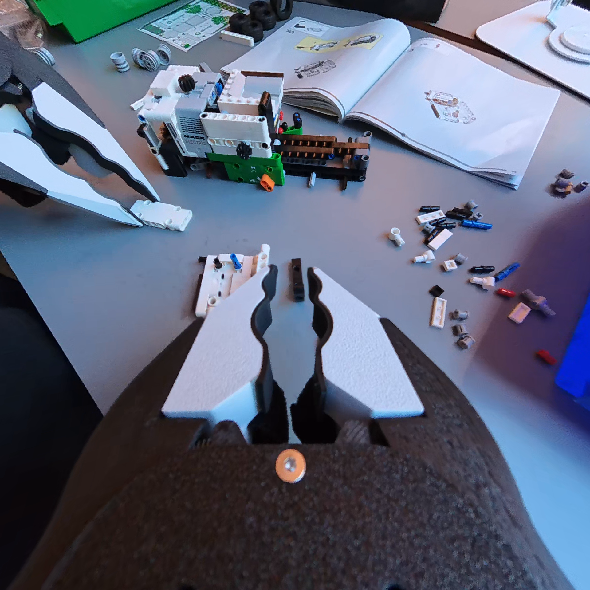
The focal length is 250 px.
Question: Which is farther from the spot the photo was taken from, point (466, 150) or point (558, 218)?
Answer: point (466, 150)

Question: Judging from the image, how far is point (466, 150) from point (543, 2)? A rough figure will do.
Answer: 35 cm

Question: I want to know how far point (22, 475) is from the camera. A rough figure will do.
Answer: 16 cm

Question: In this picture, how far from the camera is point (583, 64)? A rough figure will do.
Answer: 30 cm

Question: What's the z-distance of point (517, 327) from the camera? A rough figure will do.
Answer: 19 cm

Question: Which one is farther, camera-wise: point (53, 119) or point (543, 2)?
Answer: point (543, 2)

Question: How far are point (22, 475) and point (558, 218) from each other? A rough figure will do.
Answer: 45 cm

